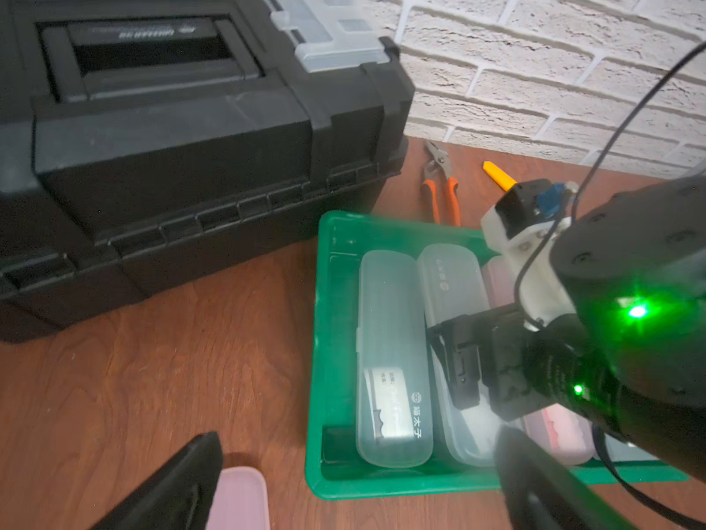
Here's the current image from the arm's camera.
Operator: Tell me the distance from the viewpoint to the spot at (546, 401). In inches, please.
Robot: 8.1
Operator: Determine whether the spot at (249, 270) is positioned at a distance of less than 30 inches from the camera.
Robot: yes
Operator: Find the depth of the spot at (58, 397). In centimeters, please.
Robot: 26.1
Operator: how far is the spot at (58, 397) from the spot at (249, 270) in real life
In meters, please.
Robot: 0.190
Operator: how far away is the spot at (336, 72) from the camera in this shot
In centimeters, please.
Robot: 24.8
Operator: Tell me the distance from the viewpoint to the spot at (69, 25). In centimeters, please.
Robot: 21.5
